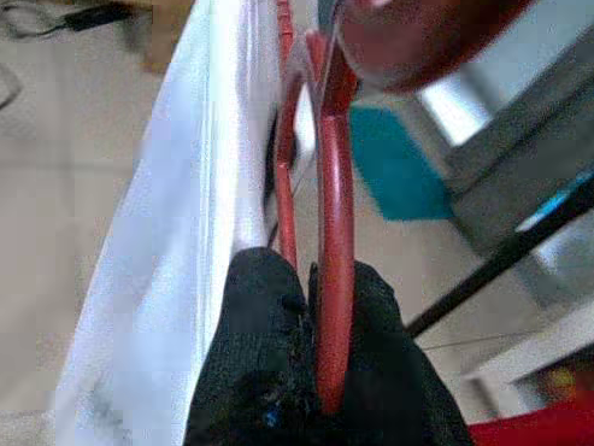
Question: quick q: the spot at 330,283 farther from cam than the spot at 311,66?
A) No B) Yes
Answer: A

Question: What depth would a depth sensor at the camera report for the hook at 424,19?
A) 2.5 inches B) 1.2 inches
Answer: A

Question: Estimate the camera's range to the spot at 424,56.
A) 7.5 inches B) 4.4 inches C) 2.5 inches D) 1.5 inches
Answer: C

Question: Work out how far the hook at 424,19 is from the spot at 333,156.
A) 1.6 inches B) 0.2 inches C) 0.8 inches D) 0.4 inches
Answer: C

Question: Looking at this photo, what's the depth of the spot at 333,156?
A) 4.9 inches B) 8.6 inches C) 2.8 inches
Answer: C

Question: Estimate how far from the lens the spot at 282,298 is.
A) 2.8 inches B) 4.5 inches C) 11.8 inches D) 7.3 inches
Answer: A

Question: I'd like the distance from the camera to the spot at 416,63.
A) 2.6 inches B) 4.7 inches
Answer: A

